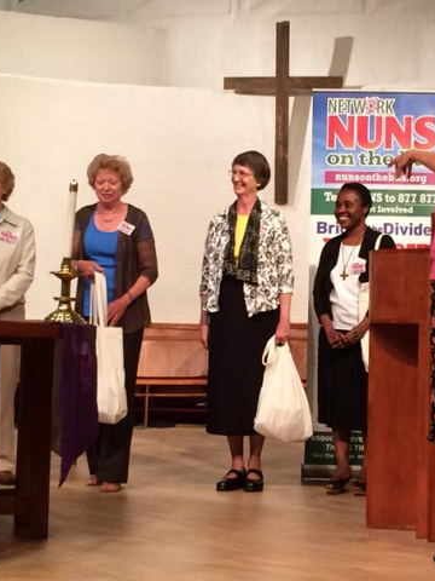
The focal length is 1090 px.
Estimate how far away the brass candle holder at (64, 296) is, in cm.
372.5
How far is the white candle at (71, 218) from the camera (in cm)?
375.6
